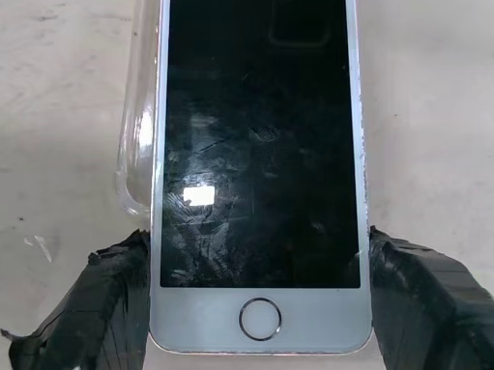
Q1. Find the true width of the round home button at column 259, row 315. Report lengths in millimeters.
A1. About 10 millimeters, judging by the image.

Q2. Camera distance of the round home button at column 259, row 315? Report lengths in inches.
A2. 3.6 inches.

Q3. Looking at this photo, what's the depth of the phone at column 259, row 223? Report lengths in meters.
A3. The depth is 0.095 meters.

